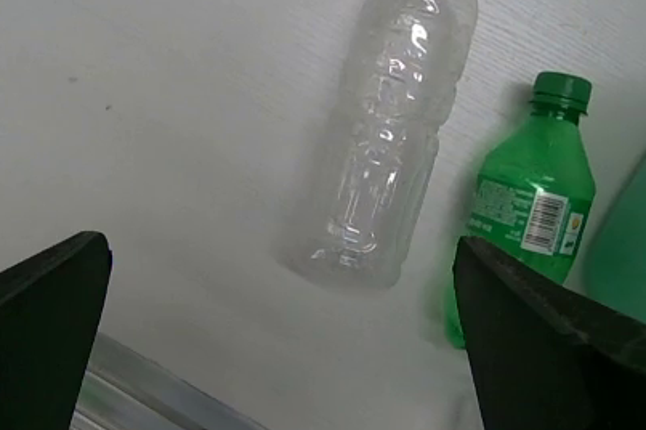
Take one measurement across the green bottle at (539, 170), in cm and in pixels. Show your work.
Physical span ≈ 5.7 cm
Endpoints: (487, 154), (593, 187)
Span in pixels = √((593 - 487)² + (187 - 154)²) = 111 px
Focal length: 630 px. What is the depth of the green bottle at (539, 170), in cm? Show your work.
Depth = focal length × physical span / span in pixels = 630 × 5.7 / 111 = 32.4 cm
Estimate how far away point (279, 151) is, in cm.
38.7
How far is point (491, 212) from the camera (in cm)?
33.4
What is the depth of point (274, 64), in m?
0.383
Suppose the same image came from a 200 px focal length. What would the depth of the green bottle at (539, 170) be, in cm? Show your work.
Depth = focal length × physical span / span in pixels = 200 × 5.7 / 111 = 10.3 cm
